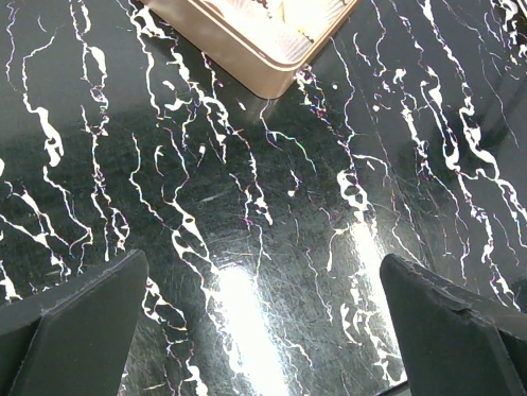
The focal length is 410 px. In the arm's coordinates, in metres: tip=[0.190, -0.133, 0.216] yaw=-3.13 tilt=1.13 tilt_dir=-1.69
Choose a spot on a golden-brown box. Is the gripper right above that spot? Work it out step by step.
Golden-brown box: pixel (226, 48)
Where the gripper would land: (202, 292)
Gap right in the image ≈ 0.007 m
Gap up in the image ≈ 0.210 m
Image right, in the arm's axes = (cos(yaw), sin(yaw)) = (cos(-3.13), sin(-3.13)) = (-1.000, -0.012)
Image up, in the arm's axes = (-sin(yaw), cos(yaw)) = (0.012, -1.000)
Move = gap right × image right + gap up × image up = 0.007 × (-1.000, -0.012) + 0.210 × (0.012, -1.000) = (-0.004, -0.210) m
Goal = tip + move = (0.190, -0.133) + (-0.004, -0.210) = (0.186, -0.343) m
Length of the move = √((-0.004)² + (-0.210)²) = 0.210 m
Lined up (within 0.02 m)? 0.210 ≥ 0.02, so no
